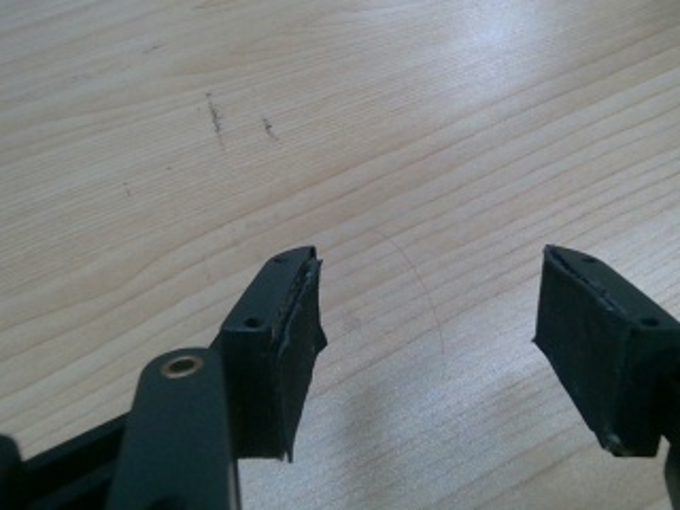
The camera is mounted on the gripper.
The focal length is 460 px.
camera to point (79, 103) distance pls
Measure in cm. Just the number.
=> 24.0
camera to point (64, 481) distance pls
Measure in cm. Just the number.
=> 6.4
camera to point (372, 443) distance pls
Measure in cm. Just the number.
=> 12.8
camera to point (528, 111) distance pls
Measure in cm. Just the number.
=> 18.2
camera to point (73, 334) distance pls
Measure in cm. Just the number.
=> 16.7
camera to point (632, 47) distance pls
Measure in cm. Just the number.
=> 19.0
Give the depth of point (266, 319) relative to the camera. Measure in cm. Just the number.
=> 7.4
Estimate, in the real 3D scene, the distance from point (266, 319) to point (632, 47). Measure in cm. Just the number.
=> 20.8
